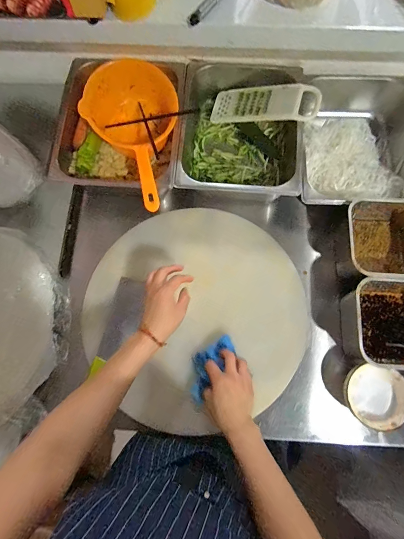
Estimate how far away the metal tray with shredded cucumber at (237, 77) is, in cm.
69.8
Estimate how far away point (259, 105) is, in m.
0.676
